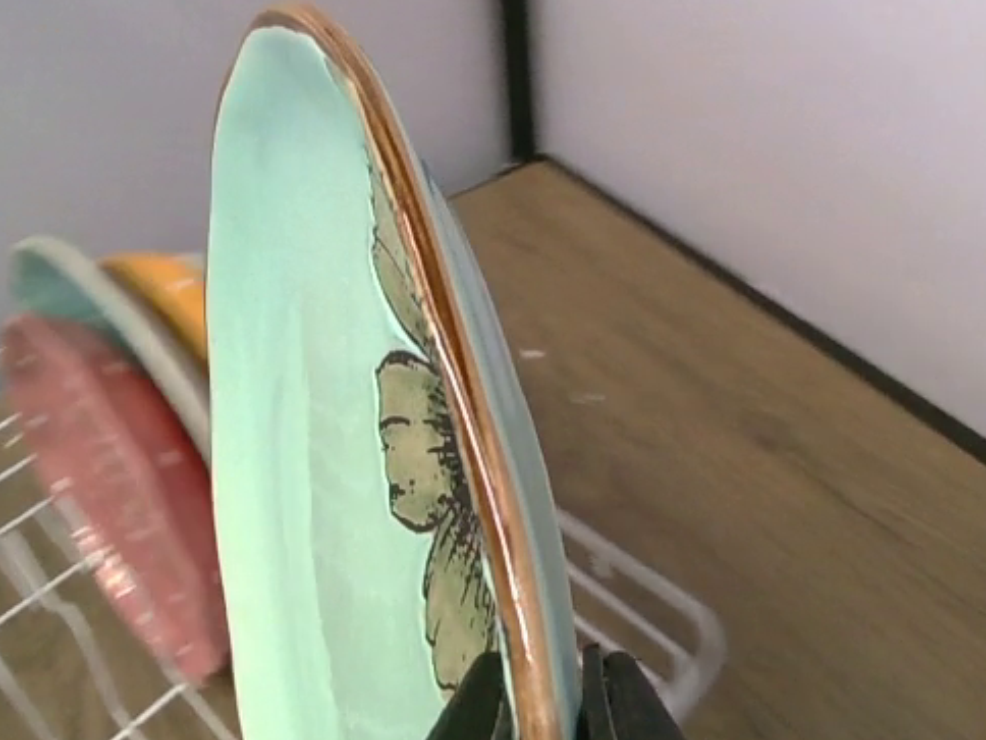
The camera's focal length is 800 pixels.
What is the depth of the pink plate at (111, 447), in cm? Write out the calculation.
Real span ≈ 16.7 cm
Opposite edges: (36, 317), (227, 659)
Span in the image = √((227 - 36)² + (659 - 317)²) = 392 px
Distance from the camera = focal length × real span / span in the image = 800 × 16.7 / 392 = 34.1 cm
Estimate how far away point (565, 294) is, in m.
0.626
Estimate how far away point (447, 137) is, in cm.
76.3
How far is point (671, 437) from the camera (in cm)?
52.4
